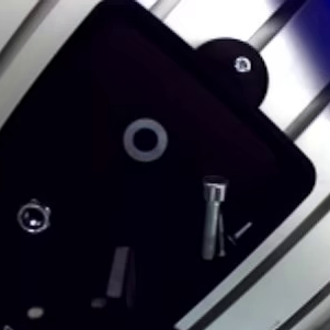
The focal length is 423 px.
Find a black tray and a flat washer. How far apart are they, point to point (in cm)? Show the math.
Black tray: pixel (86, 109), depth ≈ 21.5 cm
Flat washer: pixel (144, 138), depth ≈ 22.2 cm
Offset in the image plane ≈ 3.4 cm
Depth offset = 22.2 − 21.5 = 0.7 cm
Distance = √(offset in the image plane² + depth offset²) = √(3.4² + 0.7²) = 3.5 cm
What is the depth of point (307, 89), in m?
0.22
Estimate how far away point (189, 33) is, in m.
0.21
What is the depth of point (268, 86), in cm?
21.0
